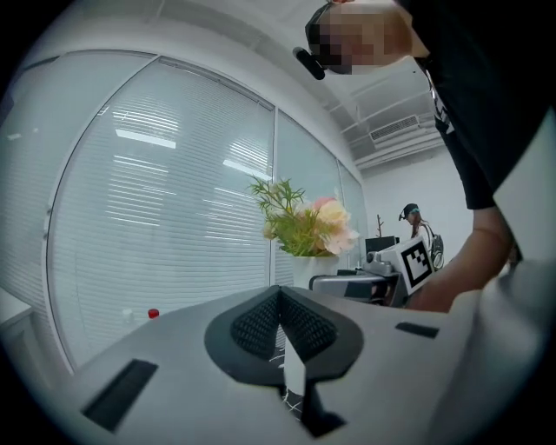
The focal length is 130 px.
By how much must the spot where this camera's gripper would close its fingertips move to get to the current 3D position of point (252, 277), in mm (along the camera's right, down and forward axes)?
(-150, 250, 569)

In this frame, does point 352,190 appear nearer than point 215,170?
No

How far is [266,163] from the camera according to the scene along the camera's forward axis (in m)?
0.85

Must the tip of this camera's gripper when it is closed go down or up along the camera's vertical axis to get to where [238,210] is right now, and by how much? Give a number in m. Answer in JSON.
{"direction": "up", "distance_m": 0.116}

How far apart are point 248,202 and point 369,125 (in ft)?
9.79

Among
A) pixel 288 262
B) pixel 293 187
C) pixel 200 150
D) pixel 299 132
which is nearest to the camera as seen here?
pixel 200 150

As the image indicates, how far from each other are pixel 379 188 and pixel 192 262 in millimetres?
3084

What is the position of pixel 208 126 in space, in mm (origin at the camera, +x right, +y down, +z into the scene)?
(-413, -572, 624)

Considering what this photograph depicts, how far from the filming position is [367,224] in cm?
215.5

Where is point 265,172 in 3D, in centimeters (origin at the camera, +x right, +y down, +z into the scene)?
(-8.6, -33.1, 83.4)

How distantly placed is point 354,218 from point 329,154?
0.95m

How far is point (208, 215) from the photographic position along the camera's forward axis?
0.58 m

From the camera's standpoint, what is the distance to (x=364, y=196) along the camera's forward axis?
2.33m

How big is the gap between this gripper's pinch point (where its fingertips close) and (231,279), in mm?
604

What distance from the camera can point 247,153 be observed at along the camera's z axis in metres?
0.77

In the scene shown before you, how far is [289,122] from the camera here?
3.663ft

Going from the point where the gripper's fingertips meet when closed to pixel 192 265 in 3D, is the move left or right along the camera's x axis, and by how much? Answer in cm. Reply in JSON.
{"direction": "left", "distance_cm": 39.2}

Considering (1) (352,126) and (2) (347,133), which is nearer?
(1) (352,126)

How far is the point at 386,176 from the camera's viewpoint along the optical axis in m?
2.16

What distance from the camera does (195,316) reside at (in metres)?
0.07

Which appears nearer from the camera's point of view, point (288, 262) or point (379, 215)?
point (288, 262)

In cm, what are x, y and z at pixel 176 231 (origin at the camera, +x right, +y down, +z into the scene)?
(-44.2, 4.1, 48.7)

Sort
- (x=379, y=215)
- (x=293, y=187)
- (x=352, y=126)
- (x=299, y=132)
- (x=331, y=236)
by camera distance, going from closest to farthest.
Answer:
(x=331, y=236) < (x=293, y=187) < (x=299, y=132) < (x=352, y=126) < (x=379, y=215)

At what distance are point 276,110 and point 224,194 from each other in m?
0.99

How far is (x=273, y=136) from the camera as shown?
93.2cm

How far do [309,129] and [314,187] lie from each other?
0.81 m

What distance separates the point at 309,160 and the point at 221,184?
926 mm
